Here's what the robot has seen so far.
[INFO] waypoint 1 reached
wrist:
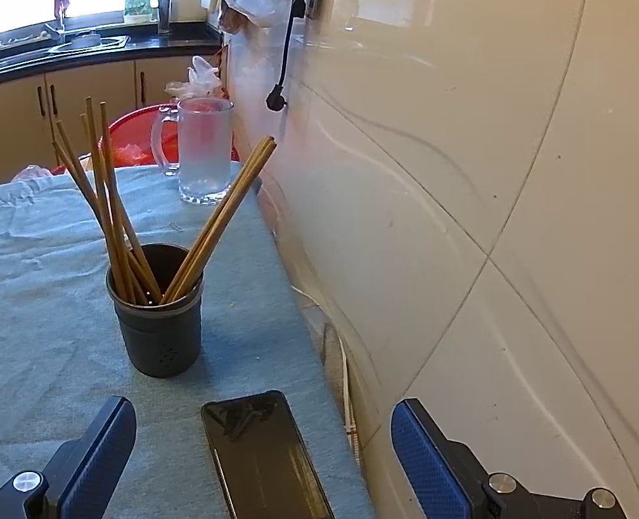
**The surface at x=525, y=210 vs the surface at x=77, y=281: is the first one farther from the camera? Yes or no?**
No.

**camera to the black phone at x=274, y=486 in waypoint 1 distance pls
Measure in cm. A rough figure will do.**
27

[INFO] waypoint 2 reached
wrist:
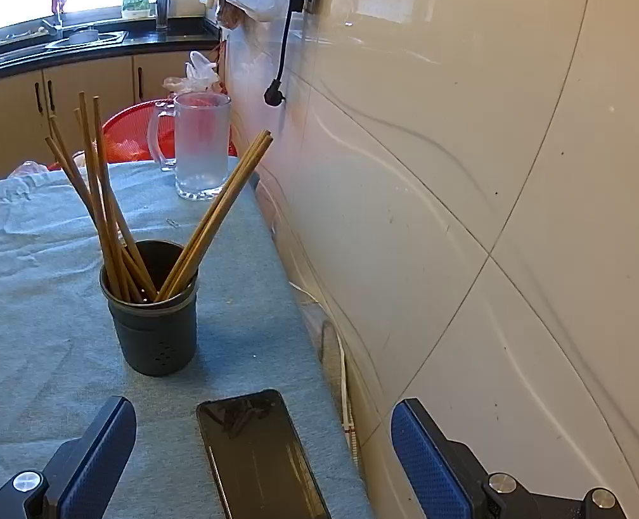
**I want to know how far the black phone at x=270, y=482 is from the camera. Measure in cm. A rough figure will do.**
27

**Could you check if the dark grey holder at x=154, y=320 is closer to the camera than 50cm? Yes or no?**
Yes.

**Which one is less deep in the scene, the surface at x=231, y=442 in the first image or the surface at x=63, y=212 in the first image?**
surface at x=231, y=442 in the first image

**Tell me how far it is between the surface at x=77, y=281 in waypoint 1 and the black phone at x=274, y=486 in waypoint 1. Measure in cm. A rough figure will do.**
33

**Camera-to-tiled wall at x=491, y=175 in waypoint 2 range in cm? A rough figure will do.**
30

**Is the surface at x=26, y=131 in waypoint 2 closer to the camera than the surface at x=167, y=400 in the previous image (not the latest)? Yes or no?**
No.

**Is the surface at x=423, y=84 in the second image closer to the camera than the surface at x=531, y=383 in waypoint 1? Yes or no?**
No.

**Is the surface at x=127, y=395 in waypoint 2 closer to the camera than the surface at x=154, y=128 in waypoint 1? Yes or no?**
Yes.

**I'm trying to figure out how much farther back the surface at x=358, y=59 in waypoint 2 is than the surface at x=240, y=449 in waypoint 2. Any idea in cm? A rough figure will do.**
19

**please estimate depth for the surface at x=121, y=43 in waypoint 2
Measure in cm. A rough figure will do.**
123

